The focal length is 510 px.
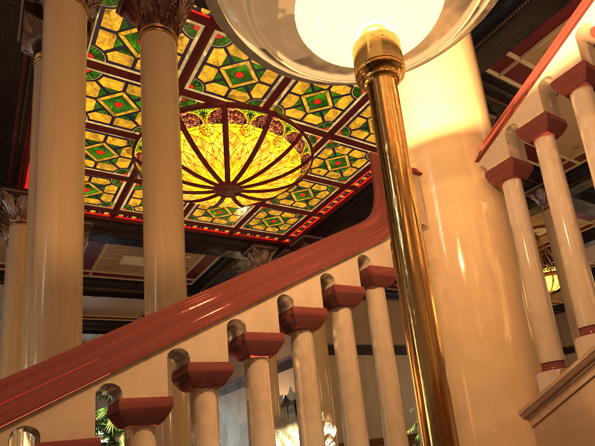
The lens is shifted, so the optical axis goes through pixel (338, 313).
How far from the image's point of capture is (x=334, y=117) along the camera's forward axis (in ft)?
26.0

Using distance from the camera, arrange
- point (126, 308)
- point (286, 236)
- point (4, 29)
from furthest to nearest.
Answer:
point (126, 308) → point (286, 236) → point (4, 29)

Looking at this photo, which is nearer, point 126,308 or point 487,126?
point 487,126

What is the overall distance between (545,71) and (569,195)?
36 centimetres

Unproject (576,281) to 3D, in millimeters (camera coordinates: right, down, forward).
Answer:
(625, -81, 1324)

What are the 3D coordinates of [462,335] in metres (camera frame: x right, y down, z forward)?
(0.36, 0.07, 1.47)

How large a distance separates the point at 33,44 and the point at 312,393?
5.81 m

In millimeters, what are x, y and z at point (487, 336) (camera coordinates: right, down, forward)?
(430, 67, 1442)

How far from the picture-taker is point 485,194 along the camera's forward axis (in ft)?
5.12

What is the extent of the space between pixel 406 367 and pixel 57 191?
47.5 ft

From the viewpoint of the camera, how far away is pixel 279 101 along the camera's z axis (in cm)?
742

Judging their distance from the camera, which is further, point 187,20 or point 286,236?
point 286,236

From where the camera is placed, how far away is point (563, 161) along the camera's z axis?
405 inches

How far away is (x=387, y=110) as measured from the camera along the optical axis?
80cm

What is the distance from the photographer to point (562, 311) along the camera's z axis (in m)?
23.2

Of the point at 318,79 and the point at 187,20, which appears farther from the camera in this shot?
the point at 187,20

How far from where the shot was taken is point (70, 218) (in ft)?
13.0

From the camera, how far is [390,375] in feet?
4.44

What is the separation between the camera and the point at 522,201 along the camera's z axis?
4.90ft

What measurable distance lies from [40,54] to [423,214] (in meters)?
5.32

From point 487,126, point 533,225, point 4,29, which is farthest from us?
point 533,225

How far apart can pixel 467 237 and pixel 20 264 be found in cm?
846

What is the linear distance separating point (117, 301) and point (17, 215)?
706cm
